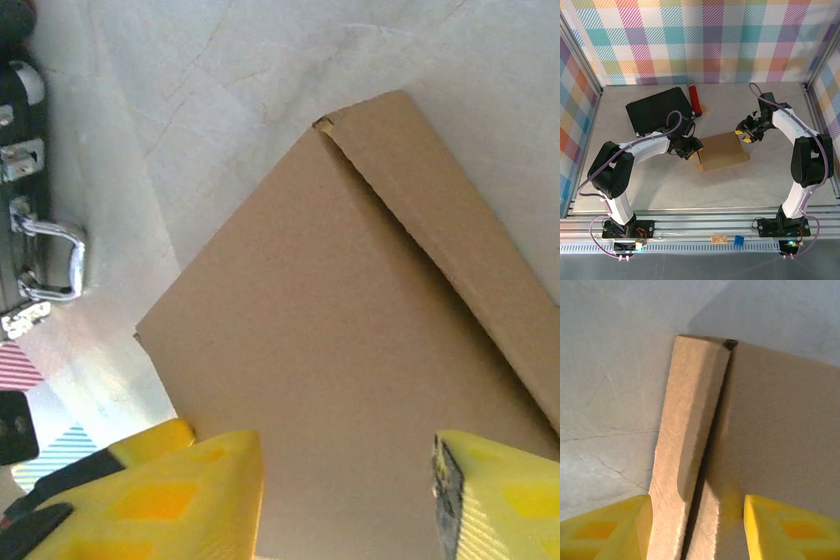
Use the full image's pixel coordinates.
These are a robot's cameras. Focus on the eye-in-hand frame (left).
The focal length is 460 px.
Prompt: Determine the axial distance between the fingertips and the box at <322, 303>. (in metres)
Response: 0.057

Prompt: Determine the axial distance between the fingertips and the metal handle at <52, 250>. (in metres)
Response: 0.278

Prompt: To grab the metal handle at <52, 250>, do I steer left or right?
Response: left

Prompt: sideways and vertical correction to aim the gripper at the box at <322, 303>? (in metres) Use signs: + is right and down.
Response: (-0.007, -0.003)

